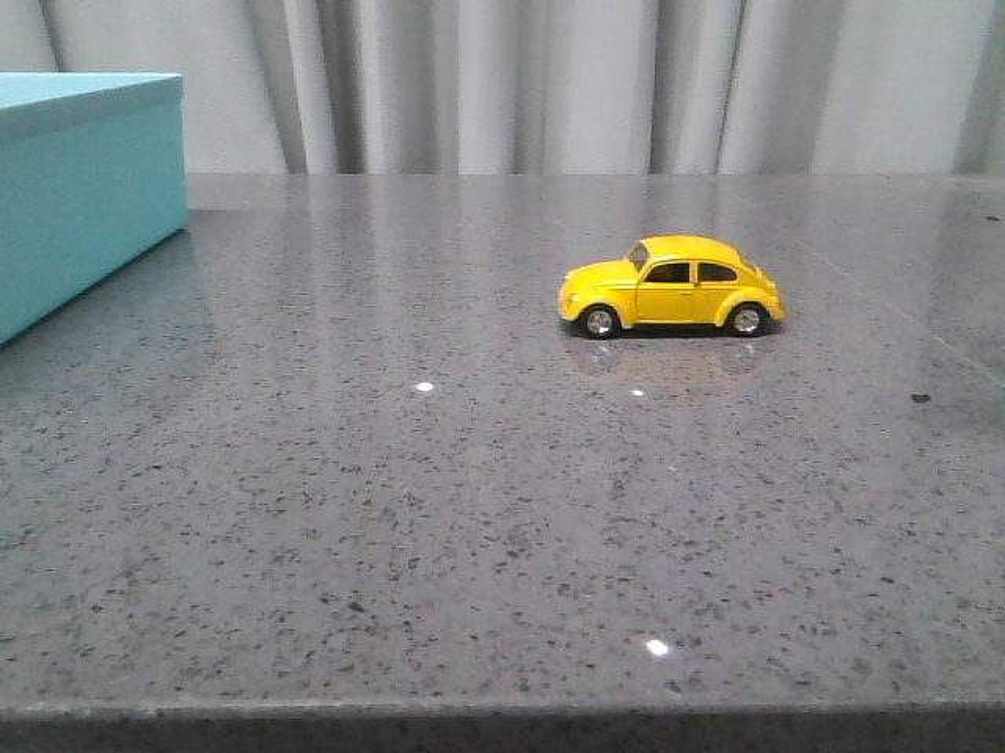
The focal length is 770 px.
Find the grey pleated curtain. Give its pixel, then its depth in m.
(272, 87), 0.787 m
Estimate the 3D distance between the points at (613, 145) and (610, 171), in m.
0.03
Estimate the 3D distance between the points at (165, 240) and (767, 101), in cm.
55.1
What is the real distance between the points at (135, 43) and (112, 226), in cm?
38.9
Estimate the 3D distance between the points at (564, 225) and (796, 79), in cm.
26.2
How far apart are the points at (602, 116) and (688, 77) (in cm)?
9.0
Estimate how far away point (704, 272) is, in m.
0.35
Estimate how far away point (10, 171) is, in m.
0.34
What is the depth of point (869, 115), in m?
0.77
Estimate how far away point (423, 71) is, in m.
0.79
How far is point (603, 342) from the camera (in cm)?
35.8
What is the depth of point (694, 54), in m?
0.72
